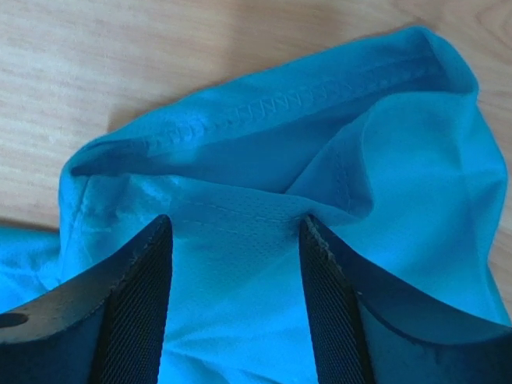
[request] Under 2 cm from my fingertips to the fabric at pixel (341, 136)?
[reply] nope
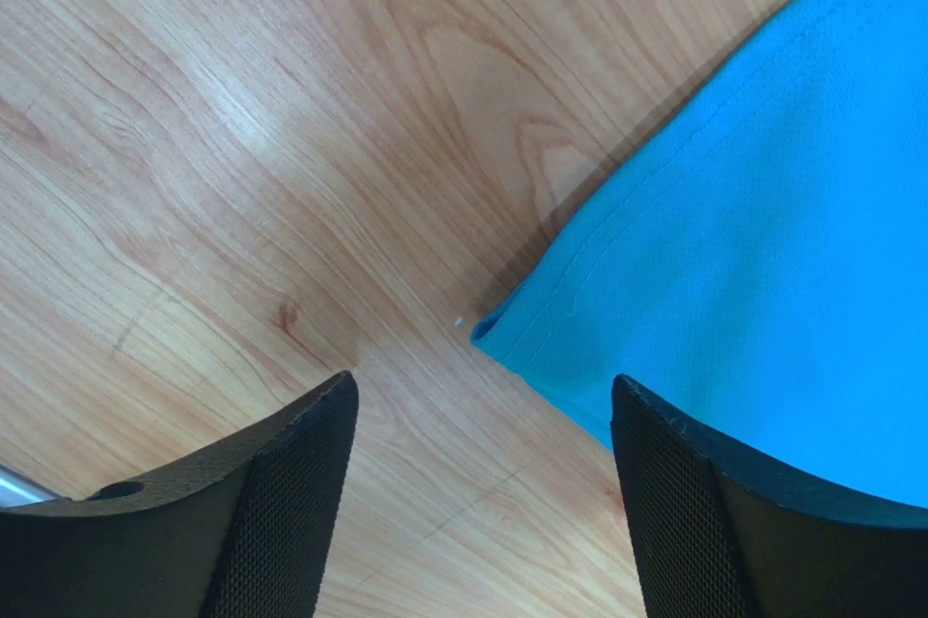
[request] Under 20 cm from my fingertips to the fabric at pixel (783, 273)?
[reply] yep
